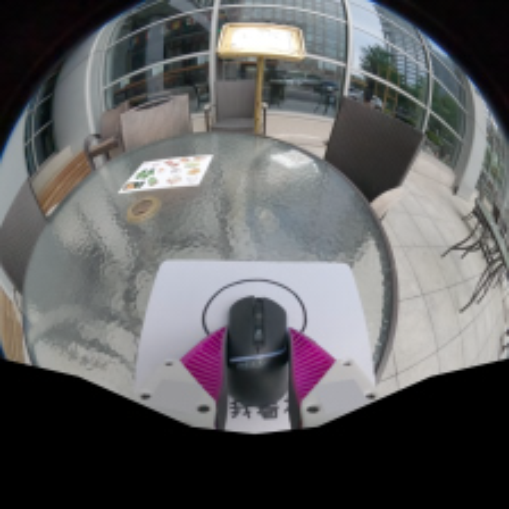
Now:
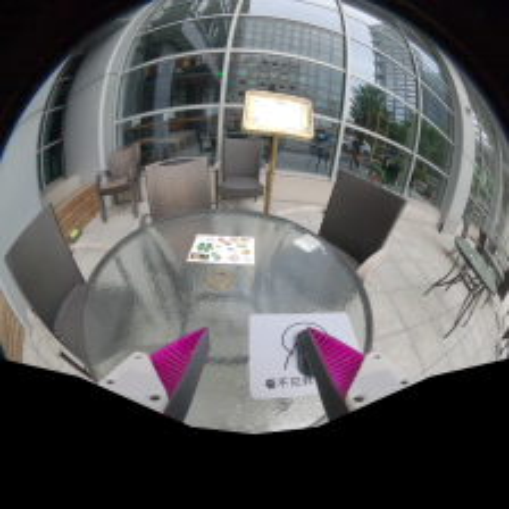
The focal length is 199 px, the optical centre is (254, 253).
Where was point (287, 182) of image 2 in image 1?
[290, 123]
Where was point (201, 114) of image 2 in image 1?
[192, 64]
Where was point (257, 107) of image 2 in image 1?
[236, 36]
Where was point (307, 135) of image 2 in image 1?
[298, 55]
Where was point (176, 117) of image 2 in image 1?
[165, 69]
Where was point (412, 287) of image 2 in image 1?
[429, 246]
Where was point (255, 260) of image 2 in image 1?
[203, 180]
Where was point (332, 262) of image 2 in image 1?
[329, 183]
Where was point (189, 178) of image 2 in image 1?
[168, 117]
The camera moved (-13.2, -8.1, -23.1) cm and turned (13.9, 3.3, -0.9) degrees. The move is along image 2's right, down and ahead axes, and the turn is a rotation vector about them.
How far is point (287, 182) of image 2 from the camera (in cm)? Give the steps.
Match in image 1: (290, 123)
Lens distortion: too large to triangulate
Depth: about 288.6 cm
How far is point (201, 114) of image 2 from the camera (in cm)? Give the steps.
Match in image 1: (192, 64)
Lens distortion: too large to triangulate
Depth: about 229.9 cm
